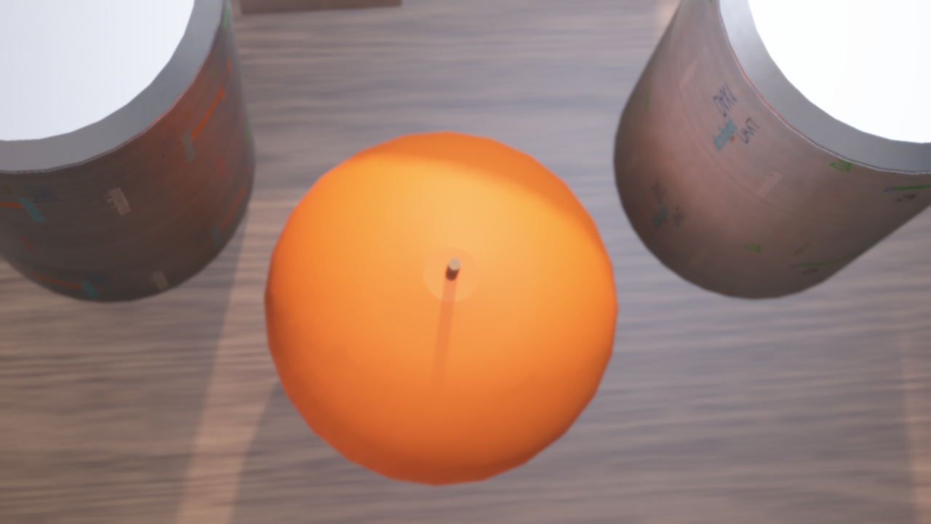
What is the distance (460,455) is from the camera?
1.110ft

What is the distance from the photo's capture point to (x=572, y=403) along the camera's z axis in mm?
344

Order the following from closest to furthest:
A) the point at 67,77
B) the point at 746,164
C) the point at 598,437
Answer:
the point at 67,77
the point at 746,164
the point at 598,437

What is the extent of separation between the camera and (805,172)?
11.86 inches

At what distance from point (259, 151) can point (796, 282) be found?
0.422 feet

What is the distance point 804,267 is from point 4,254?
0.171 metres

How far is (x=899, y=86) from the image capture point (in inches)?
11.26

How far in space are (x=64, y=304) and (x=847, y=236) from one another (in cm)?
17.7

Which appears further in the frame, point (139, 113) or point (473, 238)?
point (473, 238)

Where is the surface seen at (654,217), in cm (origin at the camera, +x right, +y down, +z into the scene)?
(4.2, -1.0, 37.9)

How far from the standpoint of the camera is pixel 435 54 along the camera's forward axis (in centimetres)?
41.0

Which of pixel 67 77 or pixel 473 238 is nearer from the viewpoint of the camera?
pixel 67 77

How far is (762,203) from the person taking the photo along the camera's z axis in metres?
0.326

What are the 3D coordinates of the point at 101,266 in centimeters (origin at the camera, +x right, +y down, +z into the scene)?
(-7.5, 0.1, 34.9)

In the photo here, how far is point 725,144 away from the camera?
315 millimetres

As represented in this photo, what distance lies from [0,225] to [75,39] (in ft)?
0.188

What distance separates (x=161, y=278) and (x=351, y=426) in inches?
2.54

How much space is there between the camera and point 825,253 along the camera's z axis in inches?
13.78

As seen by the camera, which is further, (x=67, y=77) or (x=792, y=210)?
(x=792, y=210)

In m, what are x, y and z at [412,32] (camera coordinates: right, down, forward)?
(-0.013, -0.056, 0.410)

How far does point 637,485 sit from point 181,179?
0.136 m

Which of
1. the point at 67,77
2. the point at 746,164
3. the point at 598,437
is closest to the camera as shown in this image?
the point at 67,77

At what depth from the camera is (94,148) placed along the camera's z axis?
10.89 inches
